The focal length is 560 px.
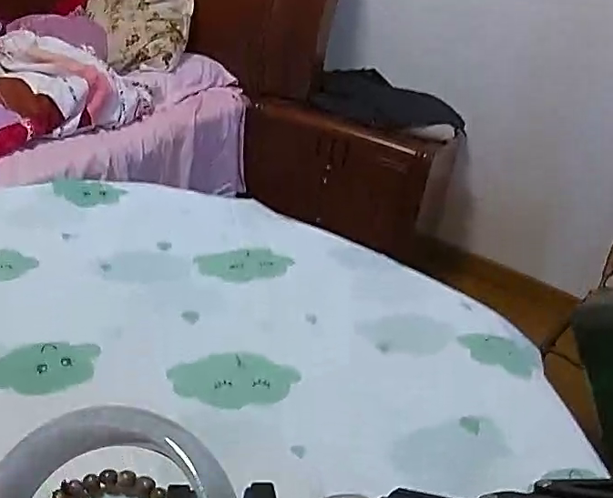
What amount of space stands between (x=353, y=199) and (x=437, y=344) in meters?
1.17

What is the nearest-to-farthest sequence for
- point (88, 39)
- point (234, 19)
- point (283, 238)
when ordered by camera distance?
point (283, 238)
point (88, 39)
point (234, 19)

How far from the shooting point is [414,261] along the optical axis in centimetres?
157.5

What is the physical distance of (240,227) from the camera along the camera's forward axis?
0.46 meters

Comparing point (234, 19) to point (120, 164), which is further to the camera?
point (234, 19)

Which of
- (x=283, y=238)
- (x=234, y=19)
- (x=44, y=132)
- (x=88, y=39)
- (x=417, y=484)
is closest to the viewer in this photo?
(x=417, y=484)

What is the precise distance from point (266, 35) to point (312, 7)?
160 millimetres

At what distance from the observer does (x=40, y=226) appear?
1.340 ft

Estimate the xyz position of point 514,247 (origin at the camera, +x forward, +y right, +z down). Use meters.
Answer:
(1.759, 0.682, -0.027)

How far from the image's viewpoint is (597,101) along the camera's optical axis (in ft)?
4.92

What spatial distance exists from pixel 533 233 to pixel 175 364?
1.64 metres

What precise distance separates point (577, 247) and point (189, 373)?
65.80 inches

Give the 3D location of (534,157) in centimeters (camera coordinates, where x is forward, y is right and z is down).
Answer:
(163.9, 71.1, -30.4)

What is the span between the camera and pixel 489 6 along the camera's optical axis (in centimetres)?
153.2

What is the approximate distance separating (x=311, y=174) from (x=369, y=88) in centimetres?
34.5

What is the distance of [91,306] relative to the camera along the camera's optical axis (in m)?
0.34

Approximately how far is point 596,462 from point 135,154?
1.09 m

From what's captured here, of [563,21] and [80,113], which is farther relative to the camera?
[563,21]

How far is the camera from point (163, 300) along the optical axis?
35.3 centimetres

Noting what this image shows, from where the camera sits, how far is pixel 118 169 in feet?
3.70

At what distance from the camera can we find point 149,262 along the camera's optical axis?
388mm

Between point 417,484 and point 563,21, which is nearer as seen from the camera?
point 417,484

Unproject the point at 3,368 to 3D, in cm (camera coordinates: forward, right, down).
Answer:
(27.1, -16.6, 6.2)
